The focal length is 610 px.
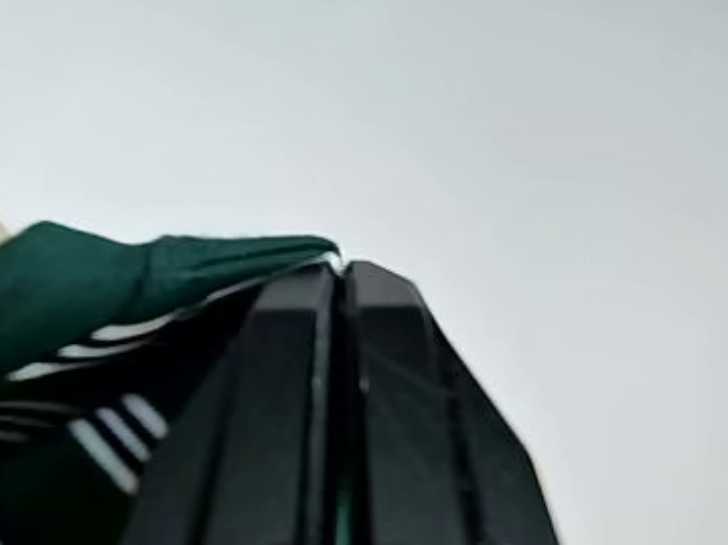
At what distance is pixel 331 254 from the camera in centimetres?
8.8

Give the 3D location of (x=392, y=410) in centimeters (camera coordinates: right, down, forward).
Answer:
(0.3, 1.4, 6.5)

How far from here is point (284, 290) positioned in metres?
0.08

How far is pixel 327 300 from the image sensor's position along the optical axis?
0.256ft

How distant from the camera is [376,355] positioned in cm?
7.0

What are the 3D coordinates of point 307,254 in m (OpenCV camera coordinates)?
(-0.008, -0.003, 0.085)

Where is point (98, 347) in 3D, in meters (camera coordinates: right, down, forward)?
(-0.041, 0.012, 0.092)

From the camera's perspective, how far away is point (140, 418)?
0.294 feet

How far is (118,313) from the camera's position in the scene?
0.09 meters

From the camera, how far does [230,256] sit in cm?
8.8

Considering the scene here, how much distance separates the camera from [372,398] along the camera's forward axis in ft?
0.21

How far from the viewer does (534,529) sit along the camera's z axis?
6.2cm
